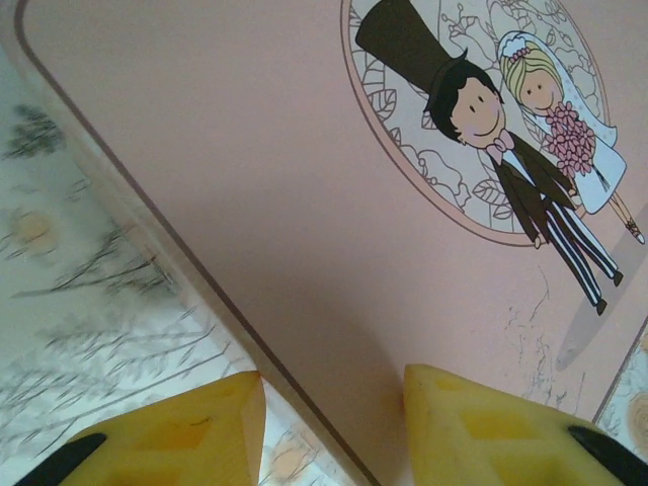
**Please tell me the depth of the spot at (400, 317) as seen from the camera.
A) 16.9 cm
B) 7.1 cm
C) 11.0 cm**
C

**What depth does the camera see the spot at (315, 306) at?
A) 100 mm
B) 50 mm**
A

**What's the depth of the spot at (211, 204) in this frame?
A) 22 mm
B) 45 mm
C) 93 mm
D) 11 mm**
C

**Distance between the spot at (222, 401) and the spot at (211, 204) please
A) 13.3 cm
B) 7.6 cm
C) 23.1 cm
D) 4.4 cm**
D

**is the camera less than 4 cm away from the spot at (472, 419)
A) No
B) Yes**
A

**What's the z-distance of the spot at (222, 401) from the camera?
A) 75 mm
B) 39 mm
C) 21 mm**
A

